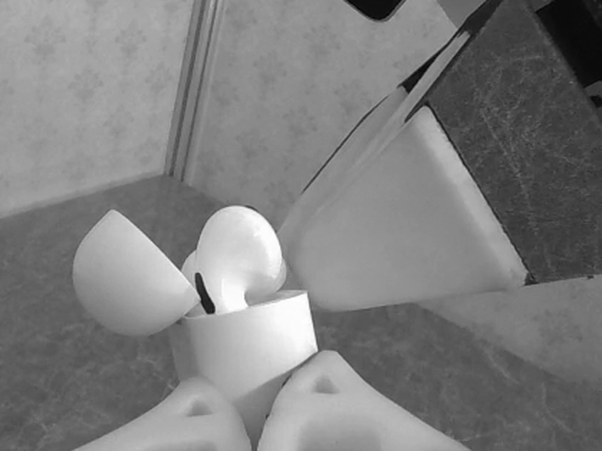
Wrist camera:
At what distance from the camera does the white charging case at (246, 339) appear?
8.7 centimetres.
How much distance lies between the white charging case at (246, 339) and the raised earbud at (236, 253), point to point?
1.5 centimetres.
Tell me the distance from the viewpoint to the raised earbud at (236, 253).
9.5 centimetres.
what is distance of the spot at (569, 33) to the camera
12.4 centimetres.
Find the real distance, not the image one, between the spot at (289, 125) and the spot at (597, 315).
47.7 centimetres.
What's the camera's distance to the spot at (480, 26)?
10.5 centimetres.
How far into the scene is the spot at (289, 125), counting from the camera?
85.6 centimetres.
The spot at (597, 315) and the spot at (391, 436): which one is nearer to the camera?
The spot at (391, 436).
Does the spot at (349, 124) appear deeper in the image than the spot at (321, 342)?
Yes.
